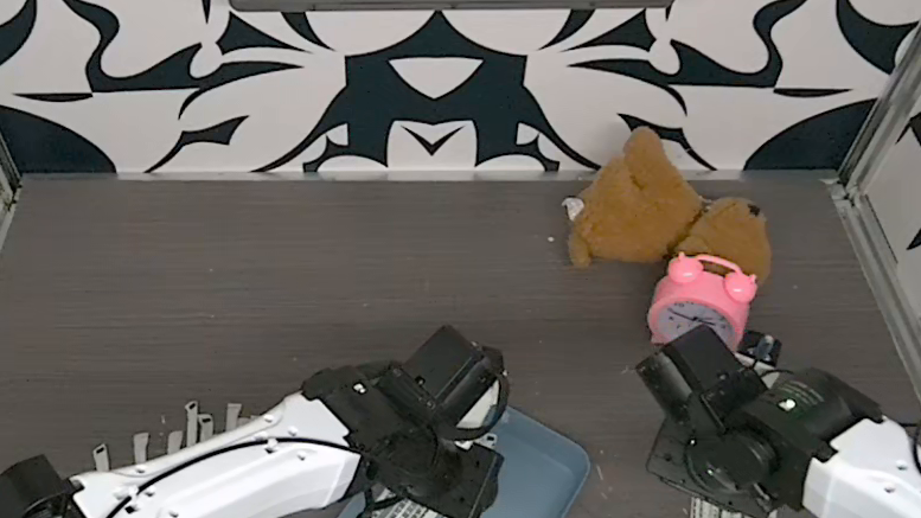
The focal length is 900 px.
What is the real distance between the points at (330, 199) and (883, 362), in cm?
72.9
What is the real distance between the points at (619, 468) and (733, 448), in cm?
39.5
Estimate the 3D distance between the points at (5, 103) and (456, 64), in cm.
58.8
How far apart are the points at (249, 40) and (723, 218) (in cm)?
61.0
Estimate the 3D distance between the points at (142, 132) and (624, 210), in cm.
64.4
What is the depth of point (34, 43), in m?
1.11
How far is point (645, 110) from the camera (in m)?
1.20
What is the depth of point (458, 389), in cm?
67.1
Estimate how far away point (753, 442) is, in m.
0.58
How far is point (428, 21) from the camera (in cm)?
109.6
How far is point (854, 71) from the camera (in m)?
1.15
